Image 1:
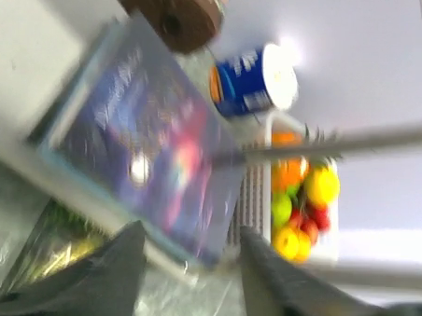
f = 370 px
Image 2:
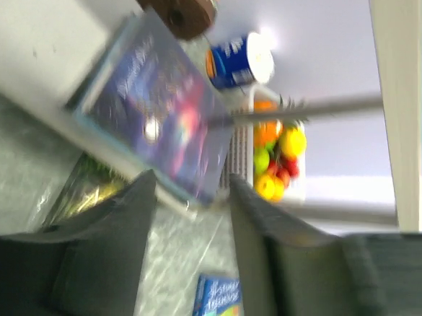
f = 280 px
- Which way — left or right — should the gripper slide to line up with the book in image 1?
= left
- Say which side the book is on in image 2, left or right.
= left
